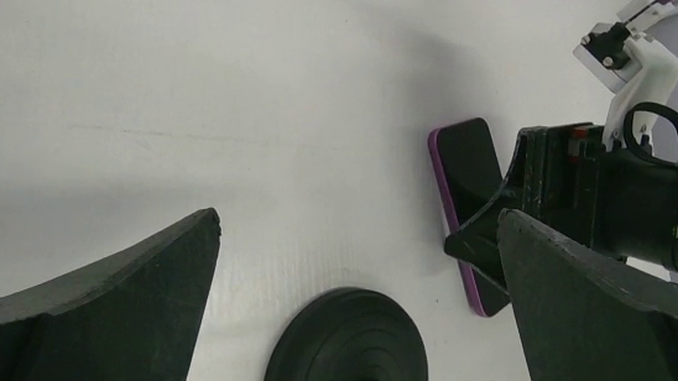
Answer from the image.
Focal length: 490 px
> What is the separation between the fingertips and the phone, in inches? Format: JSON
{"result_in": 9.1}
